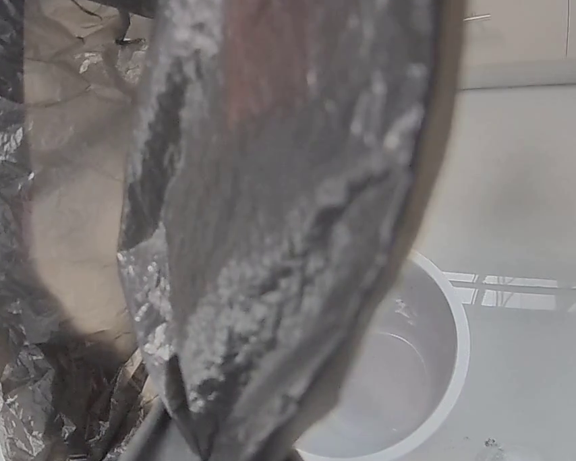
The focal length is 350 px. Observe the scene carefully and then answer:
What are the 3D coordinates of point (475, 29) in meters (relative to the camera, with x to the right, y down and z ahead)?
(0.366, -0.350, 0.564)

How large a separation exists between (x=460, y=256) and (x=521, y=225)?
0.121 metres

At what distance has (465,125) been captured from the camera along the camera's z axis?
0.709m

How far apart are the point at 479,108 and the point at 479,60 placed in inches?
4.78

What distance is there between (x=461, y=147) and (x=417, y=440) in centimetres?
58.4

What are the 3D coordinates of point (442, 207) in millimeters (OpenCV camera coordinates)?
(286, -36, 641)

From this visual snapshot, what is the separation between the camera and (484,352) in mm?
494

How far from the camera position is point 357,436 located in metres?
0.455

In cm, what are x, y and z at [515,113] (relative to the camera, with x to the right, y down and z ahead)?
(49.0, -22.4, 67.0)

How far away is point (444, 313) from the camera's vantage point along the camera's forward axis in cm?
34.2

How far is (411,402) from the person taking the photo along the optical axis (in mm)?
477

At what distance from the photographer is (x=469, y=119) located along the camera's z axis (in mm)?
711

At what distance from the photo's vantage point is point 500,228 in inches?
22.73

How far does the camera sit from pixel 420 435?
275 millimetres

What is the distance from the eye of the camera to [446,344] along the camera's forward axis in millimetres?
350

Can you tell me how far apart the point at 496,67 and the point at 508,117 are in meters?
0.108

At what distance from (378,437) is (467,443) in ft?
0.414
